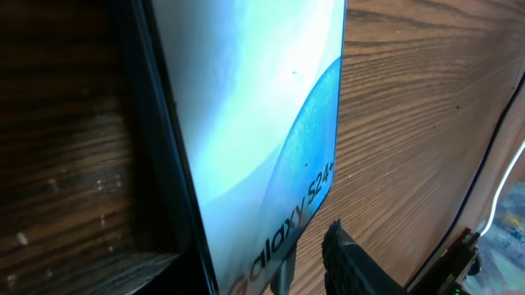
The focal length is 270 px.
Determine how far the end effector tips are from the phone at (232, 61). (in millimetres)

66

